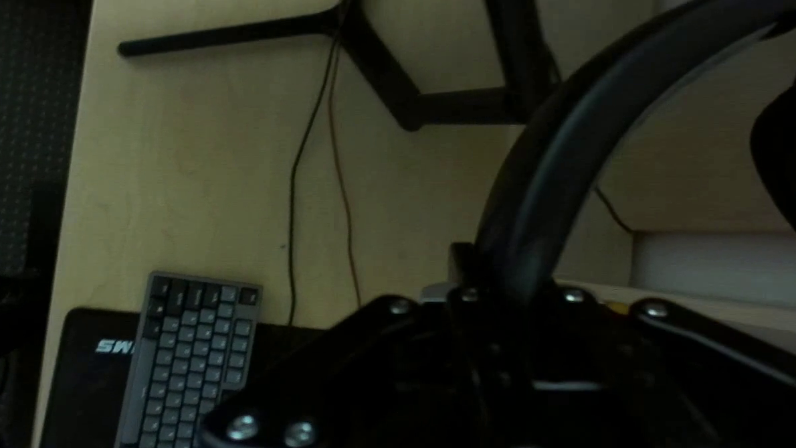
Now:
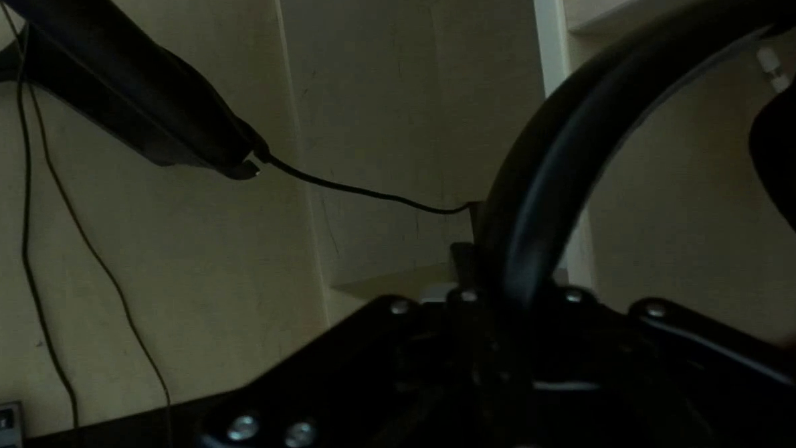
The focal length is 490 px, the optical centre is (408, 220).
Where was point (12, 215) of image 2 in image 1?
[295, 137]
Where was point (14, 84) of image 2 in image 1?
[331, 39]
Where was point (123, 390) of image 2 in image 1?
[329, 305]
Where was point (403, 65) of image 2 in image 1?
hidden
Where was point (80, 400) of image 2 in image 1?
[298, 303]
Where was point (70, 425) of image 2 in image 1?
[286, 322]
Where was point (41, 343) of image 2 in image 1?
[284, 246]
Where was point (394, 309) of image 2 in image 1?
on the gripper
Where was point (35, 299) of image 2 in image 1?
[291, 208]
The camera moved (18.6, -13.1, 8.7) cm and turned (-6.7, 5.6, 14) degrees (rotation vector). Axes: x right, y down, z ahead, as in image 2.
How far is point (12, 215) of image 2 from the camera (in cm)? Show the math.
Match in image 1: (295, 137)
Lens distortion: small
With the camera's turn undone = (295, 137) rotated by (6.7, -5.6, -14) degrees = (215, 112)
Parallax in x = 215 - 12 = 203 px
Pixels from centre = 215 - 408 = -193 px
Depth = (focal length * move right - pixels from centre * move ahead) / parallax = (490 * 18.6 - (-193) * 8.7) / 203 = (9114 - (-1679.1)) / 203 = 10793.1 / 203 = 53.2 cm
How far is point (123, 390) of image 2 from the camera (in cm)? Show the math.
Match in image 1: (329, 305)
Lens distortion: small
With the camera's turn undone = (329, 305) rotated by (6.7, -5.6, -14) degrees = (297, 271)
Parallax in x = 297 - 123 = 174 px
Pixels from centre = 297 - 408 = -111 px
Depth = (focal length * move right - pixels from centre * move ahead) / parallax = (490 * 18.6 - (-111) * 8.7) / 174 = (9114 - (-965.7)) / 174 = 10079.7 / 174 = 57.9 cm
